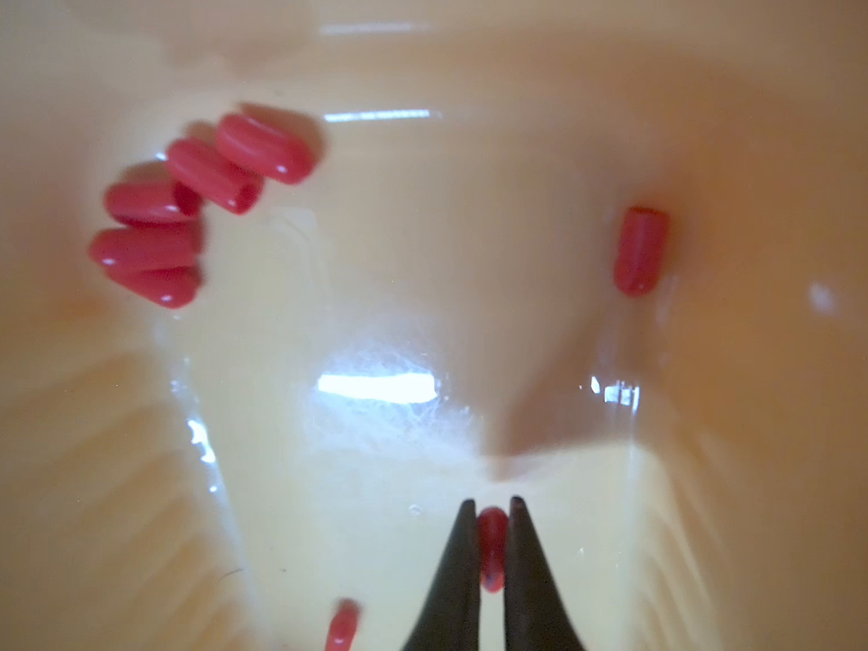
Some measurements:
Give me the side offset to the tiny red rubber sleeve at (197, 164), measured from the fingertips. In cm, please. Format: JSON Count right as positive.
Answer: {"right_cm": -6.5}
What's the range from the camera to the tiny red rubber sleeve at (197, 164)? In cm, please. Format: JSON
Answer: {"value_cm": 8.3}
